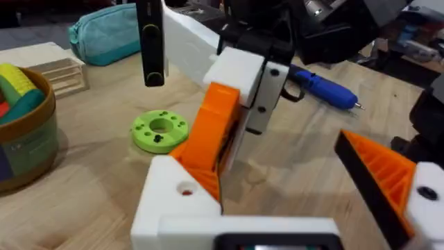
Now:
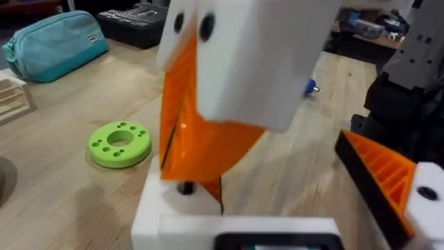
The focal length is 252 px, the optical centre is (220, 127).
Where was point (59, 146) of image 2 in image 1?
[106, 124]
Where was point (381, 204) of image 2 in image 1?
on the gripper
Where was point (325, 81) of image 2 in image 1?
[367, 99]
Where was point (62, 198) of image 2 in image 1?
[104, 172]
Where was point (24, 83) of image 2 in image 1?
[83, 64]
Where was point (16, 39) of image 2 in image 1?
[81, 23]
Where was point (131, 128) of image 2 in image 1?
[172, 117]
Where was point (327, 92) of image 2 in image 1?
[369, 110]
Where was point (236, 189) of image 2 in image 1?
[265, 191]
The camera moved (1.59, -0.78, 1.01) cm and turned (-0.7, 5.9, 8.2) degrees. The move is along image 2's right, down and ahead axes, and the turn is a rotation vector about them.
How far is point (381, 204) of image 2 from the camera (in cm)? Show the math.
In image 1: it moves with the camera, so can't triangulate
Depth by eye ≈ 9.8 cm
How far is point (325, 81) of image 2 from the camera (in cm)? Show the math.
In image 1: (367, 99)
Lens distortion: small
Without the rotation = (367, 99) rotated by (0.7, -5.9, -8.2) degrees = (329, 80)
Disparity in x = 329 - 325 = 4 px, too small to triangulate
Depth by eye ≈ 68.0 cm
